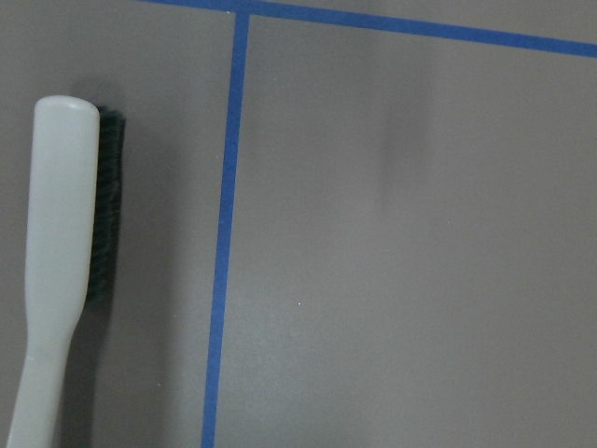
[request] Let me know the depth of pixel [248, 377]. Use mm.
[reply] About 339 mm.
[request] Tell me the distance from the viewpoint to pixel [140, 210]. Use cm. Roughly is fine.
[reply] Approximately 32 cm.
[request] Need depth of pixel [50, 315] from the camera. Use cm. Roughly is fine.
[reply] About 26 cm.
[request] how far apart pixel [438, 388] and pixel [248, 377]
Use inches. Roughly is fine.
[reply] About 6 in apart.
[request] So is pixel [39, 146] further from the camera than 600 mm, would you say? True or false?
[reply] false
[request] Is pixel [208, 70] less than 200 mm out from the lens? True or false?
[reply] false
